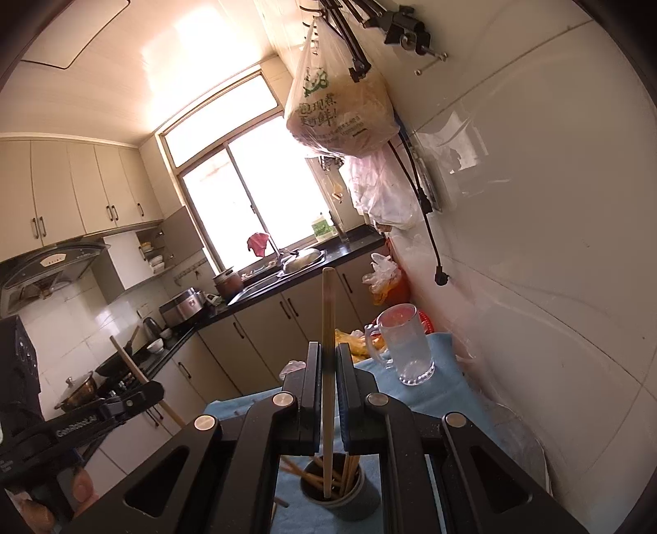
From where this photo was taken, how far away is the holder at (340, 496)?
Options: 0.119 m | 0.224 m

0.224 m

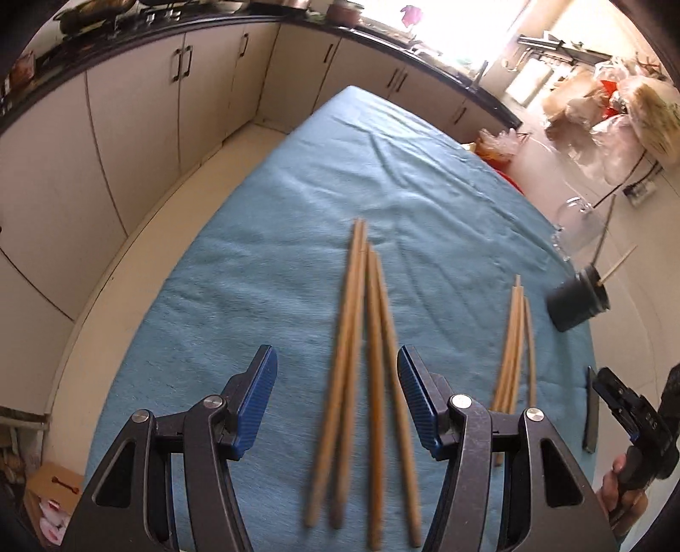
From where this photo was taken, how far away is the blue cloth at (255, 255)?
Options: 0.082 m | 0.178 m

0.178 m

